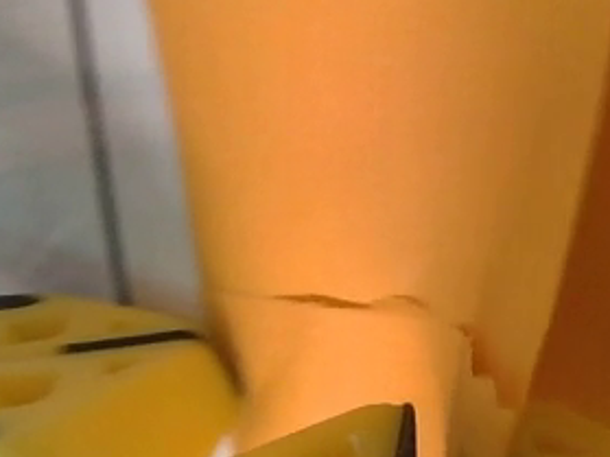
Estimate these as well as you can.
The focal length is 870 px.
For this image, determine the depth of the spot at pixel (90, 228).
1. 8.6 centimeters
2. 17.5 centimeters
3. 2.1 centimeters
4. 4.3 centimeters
2. 17.5 centimeters
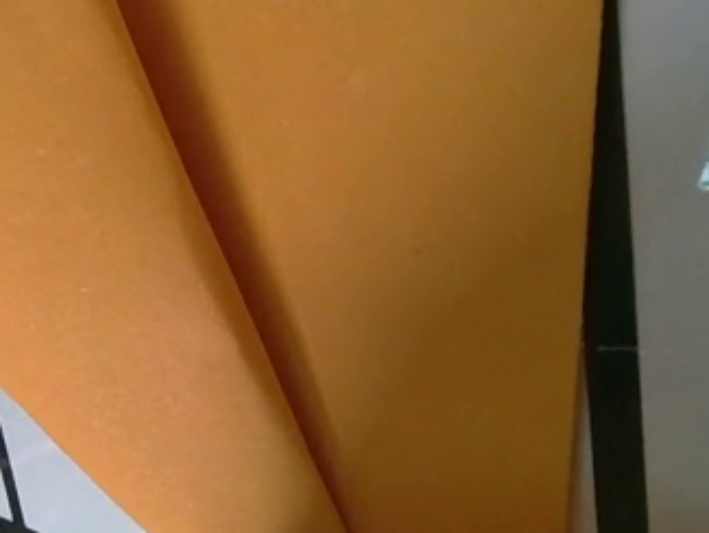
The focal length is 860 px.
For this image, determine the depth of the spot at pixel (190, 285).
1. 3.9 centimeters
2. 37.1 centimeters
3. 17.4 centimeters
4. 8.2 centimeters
4. 8.2 centimeters
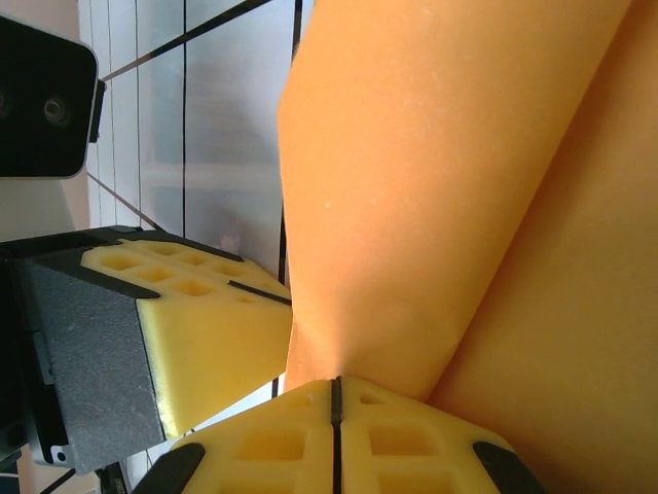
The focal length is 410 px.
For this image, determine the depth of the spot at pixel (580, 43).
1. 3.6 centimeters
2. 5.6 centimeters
2. 5.6 centimeters
